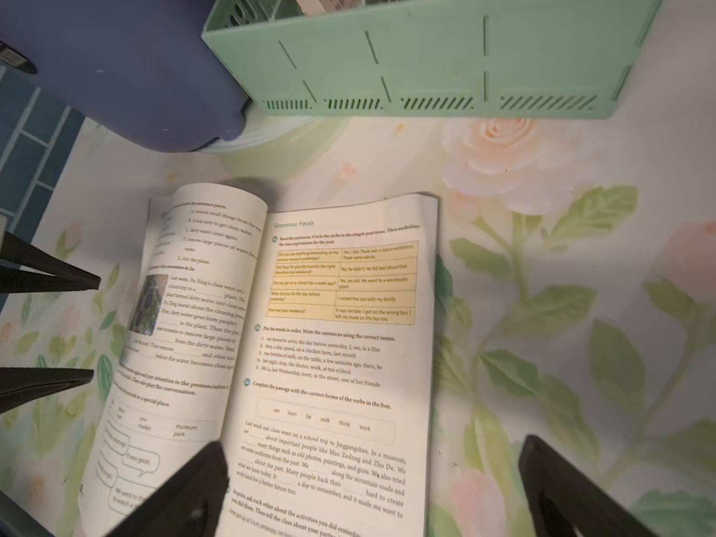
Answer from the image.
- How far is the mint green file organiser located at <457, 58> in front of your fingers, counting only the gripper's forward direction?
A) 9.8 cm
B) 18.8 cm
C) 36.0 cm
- B)
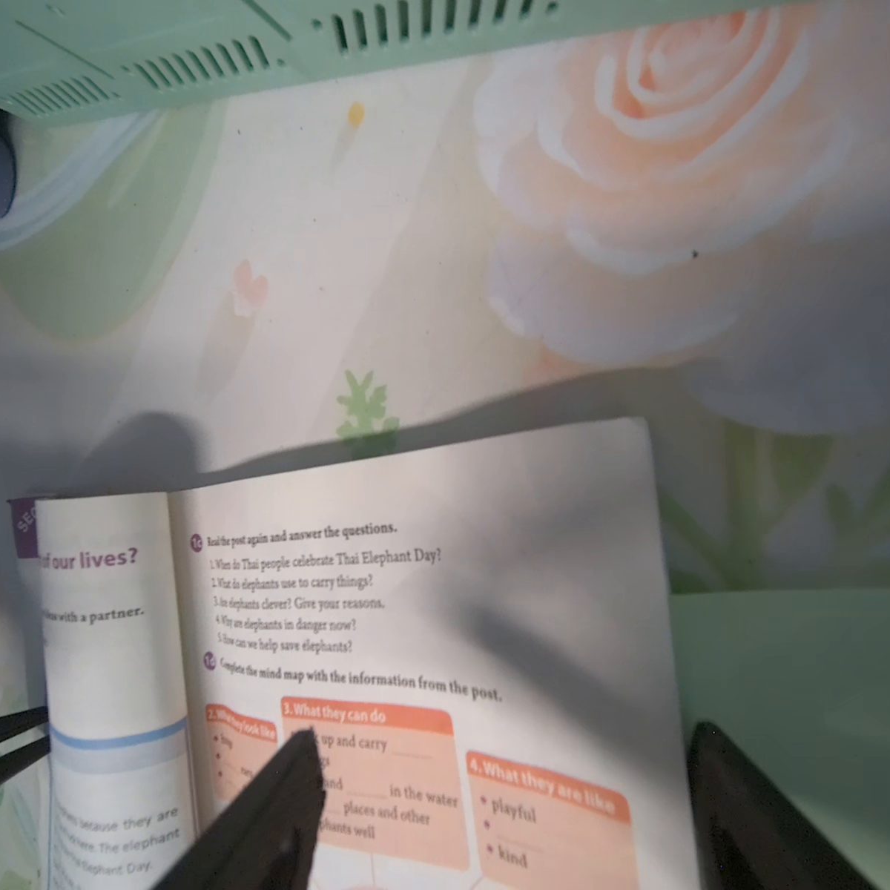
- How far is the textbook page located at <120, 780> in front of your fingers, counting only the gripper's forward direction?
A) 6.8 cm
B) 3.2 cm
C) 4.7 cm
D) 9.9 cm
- B)
